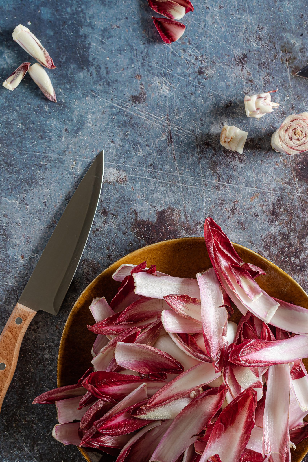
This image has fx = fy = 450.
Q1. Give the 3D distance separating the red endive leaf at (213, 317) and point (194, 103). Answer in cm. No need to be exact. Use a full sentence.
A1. A string stretched from the red endive leaf at (213, 317) to point (194, 103) would measure 24 cm.

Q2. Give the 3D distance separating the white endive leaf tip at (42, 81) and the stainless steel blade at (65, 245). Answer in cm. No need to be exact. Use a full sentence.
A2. A string stretched from the white endive leaf tip at (42, 81) to the stainless steel blade at (65, 245) would measure 17 cm.

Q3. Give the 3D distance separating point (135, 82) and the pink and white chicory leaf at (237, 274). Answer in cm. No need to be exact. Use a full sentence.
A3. A string stretched from point (135, 82) to the pink and white chicory leaf at (237, 274) would measure 24 cm.

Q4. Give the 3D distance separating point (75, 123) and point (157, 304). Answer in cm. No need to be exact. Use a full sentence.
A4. A string stretched from point (75, 123) to point (157, 304) would measure 21 cm.

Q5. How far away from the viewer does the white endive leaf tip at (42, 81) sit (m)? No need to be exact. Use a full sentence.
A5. The camera is separated from the white endive leaf tip at (42, 81) by 0.47 m.

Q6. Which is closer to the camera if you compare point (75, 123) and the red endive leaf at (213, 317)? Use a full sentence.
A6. Between point (75, 123) and the red endive leaf at (213, 317), the lens is nearest to the red endive leaf at (213, 317).

